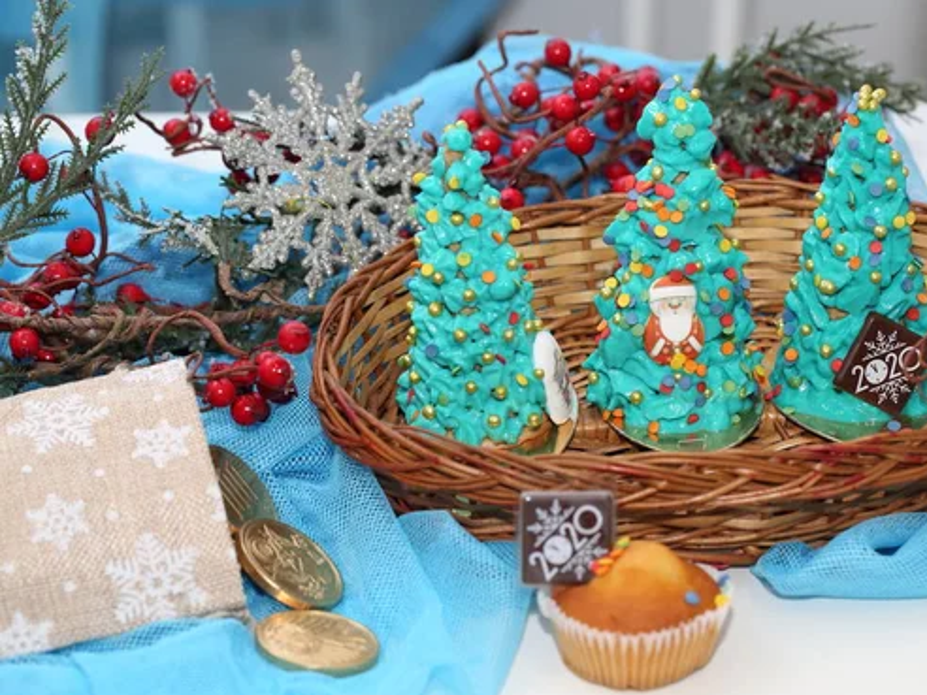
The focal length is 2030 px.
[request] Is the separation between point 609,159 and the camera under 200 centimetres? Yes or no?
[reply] yes
